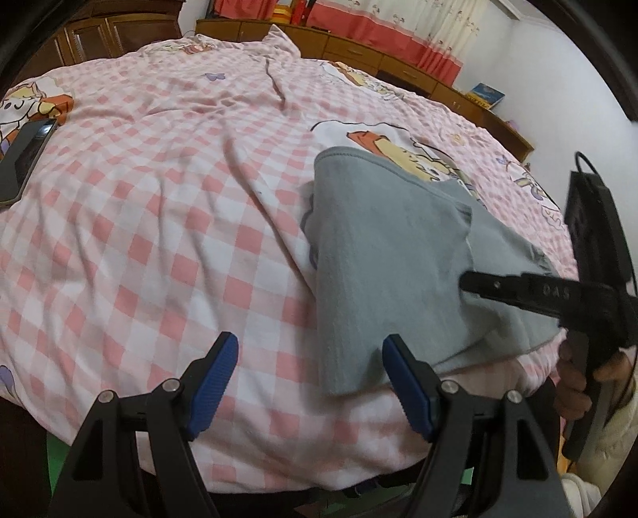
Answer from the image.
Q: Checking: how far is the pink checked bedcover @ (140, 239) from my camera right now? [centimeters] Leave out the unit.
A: 13
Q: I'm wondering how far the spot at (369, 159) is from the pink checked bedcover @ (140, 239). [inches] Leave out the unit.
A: 7
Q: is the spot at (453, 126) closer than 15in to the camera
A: no
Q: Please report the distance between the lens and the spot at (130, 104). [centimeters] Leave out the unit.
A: 24
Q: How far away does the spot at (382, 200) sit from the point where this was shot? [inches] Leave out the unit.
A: 6
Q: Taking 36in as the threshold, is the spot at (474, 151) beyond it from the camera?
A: no
